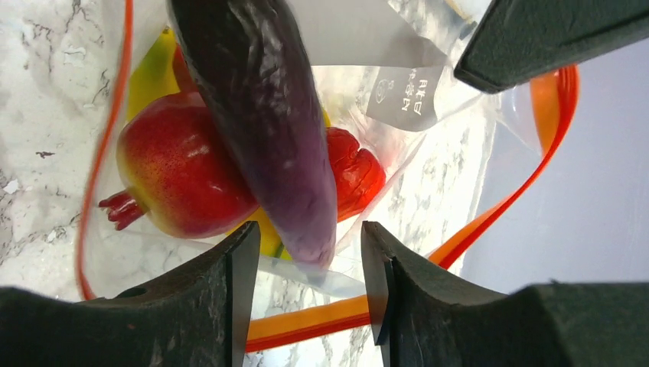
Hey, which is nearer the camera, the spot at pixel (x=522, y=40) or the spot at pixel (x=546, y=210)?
the spot at pixel (x=522, y=40)

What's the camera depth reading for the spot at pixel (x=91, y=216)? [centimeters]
23.0cm

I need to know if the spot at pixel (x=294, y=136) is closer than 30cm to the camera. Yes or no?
yes

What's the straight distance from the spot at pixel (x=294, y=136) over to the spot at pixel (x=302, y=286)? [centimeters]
28.1cm

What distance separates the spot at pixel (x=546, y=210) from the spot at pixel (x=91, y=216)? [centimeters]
65.3cm

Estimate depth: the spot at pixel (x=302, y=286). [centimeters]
36.7cm

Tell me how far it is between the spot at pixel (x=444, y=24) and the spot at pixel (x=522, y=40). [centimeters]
49.8cm

